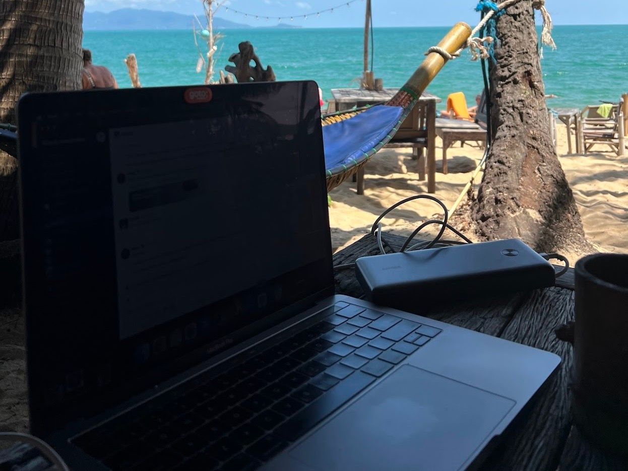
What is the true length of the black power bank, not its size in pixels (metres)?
0.177 metres
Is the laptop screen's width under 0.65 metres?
yes
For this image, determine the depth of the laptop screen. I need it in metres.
0.675 metres
